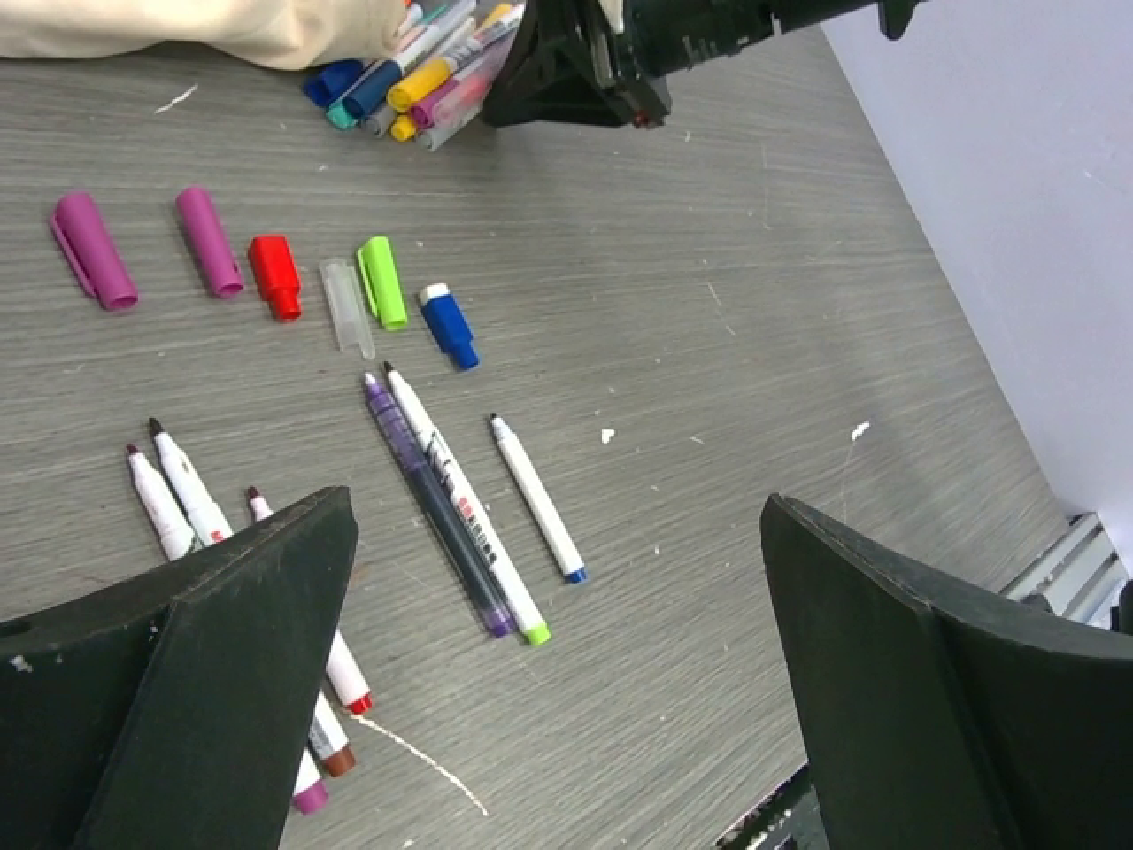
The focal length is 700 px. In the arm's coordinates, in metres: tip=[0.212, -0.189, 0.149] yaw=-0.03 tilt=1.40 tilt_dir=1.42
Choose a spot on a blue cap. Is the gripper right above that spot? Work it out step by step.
Blue cap: pixel (443, 314)
Spot straight below the gripper: (349, 618)
Error right in the image ~ 0.017 m
Error up in the image ~ 0.134 m
Image right, in the arm's axes = (cos(yaw), sin(yaw)) = (cos(-0.03), sin(-0.03)) = (1.000, -0.030)
Image up, in the arm's axes = (-sin(yaw), cos(yaw)) = (0.030, 1.000)
Move = error right * image right + error up * image up = 0.017 * (1.000, -0.030) + 0.134 * (0.030, 1.000) = (0.021, 0.133) m
Target = tip + move = (0.212, -0.189) + (0.021, 0.133) = (0.233, -0.056) m
Length of the move = sqrt(0.021**2 + 0.133**2) = 0.135 m
Lined up (within 0.02 m)? 0.135 >= 0.02, so no
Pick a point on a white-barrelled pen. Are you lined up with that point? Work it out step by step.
White-barrelled pen: pixel (179, 539)
Spot straight below the gripper: (349, 618)
Error right in the image ~ -0.062 m
Error up in the image ~ 0.016 m
Image right, in the arm's axes = (cos(yaw), sin(yaw)) = (cos(-0.03), sin(-0.03)) = (1.000, -0.030)
Image up, in the arm's axes = (-sin(yaw), cos(yaw)) = (0.030, 1.000)
Move = error right * image right + error up * image up = -0.062 * (1.000, -0.030) + 0.016 * (0.030, 1.000) = (-0.062, 0.018) m
Target = tip + move = (0.212, -0.189) + (-0.062, 0.018) = (0.150, -0.171) m
Length of the move = sqrt((-0.062)**2 + 0.018**2) = 0.065 m
Lined up (within 0.02 m)? 0.065 >= 0.02, so no
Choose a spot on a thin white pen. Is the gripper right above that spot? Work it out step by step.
Thin white pen: pixel (508, 443)
Spot straight below the gripper: (349, 618)
Error right in the image ~ 0.058 m
Error up in the image ~ 0.084 m
Image right, in the arm's axes = (cos(yaw), sin(yaw)) = (cos(-0.03), sin(-0.03)) = (1.000, -0.030)
Image up, in the arm's axes = (-sin(yaw), cos(yaw)) = (0.030, 1.000)
Move = error right * image right + error up * image up = 0.058 * (1.000, -0.030) + 0.084 * (0.030, 1.000) = (0.061, 0.082) m
Target = tip + move = (0.212, -0.189) + (0.061, 0.082) = (0.273, -0.107) m
Length of the move = sqrt(0.061**2 + 0.082**2) = 0.102 m
Lined up (within 0.02 m)? 0.102 >= 0.02, so no
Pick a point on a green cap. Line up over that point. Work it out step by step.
Green cap: pixel (376, 255)
Spot straight below the gripper: (349, 618)
Error right in the image ~ -0.017 m (measured parallel to the ground, though from here the point appears right of the landing spot)
Error up in the image ~ 0.152 m
Image right, in the arm's axes = (cos(yaw), sin(yaw)) = (cos(-0.03), sin(-0.03)) = (1.000, -0.030)
Image up, in the arm's axes = (-sin(yaw), cos(yaw)) = (0.030, 1.000)
Move = error right * image right + error up * image up = -0.017 * (1.000, -0.030) + 0.152 * (0.030, 1.000) = (-0.012, 0.153) m
Target = tip + move = (0.212, -0.189) + (-0.012, 0.153) = (0.200, -0.036) m
Length of the move = sqrt((-0.012)**2 + 0.153**2) = 0.153 m
Lined up to begin with (within 0.02 m)? 0.153 >= 0.02, so no
